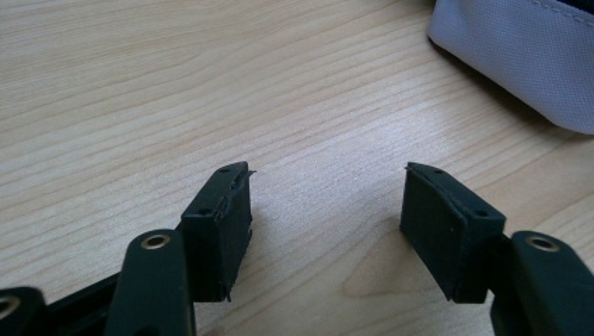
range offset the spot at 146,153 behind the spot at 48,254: 2.1 centimetres
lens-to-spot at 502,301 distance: 6.3 centimetres
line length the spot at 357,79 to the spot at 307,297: 10.1 centimetres
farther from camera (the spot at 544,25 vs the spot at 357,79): the spot at 357,79
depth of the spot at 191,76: 14.7 centimetres
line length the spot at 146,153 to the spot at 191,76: 4.6 centimetres
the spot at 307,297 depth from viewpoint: 9.6 centimetres
